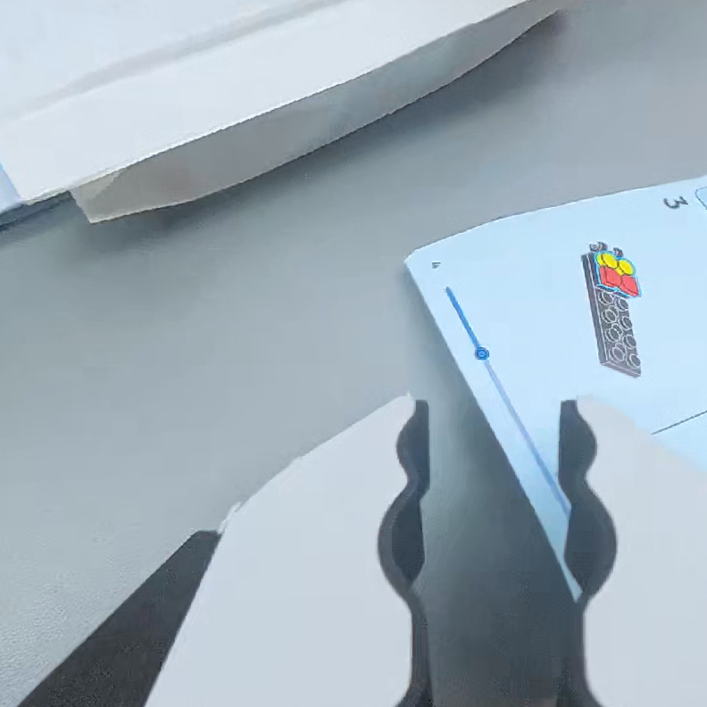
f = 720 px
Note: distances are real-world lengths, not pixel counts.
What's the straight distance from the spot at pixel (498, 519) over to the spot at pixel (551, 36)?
128 millimeters
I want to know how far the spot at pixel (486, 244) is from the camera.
177 millimeters
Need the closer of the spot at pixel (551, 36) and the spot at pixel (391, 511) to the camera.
the spot at pixel (391, 511)
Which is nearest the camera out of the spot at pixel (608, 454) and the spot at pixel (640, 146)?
the spot at pixel (608, 454)
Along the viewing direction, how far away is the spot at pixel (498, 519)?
166 millimeters
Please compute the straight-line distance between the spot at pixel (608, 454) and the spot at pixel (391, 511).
34 millimeters
